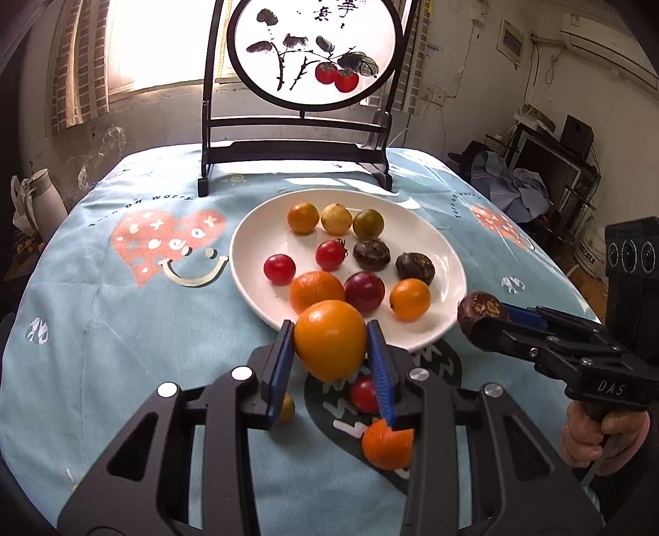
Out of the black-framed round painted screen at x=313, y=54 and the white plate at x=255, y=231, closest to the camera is the white plate.
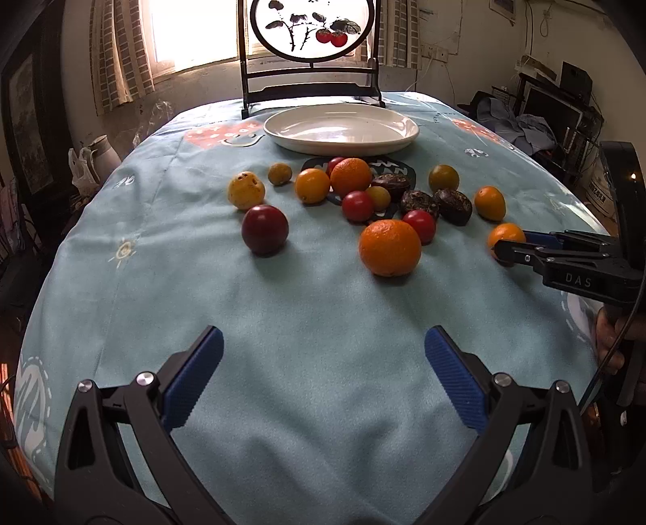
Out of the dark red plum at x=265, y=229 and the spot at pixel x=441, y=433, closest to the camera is the spot at pixel x=441, y=433.
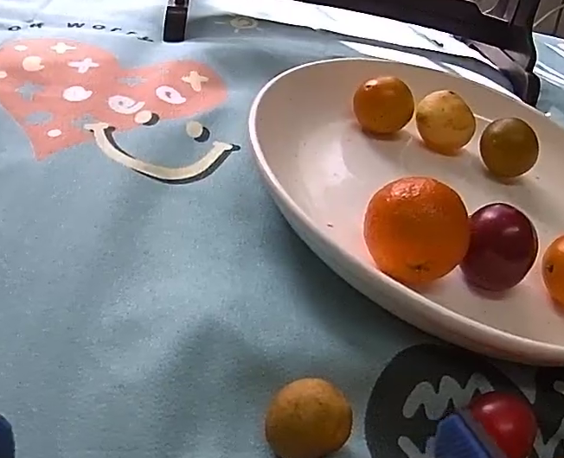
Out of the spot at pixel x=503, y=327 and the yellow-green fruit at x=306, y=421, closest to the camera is the yellow-green fruit at x=306, y=421.
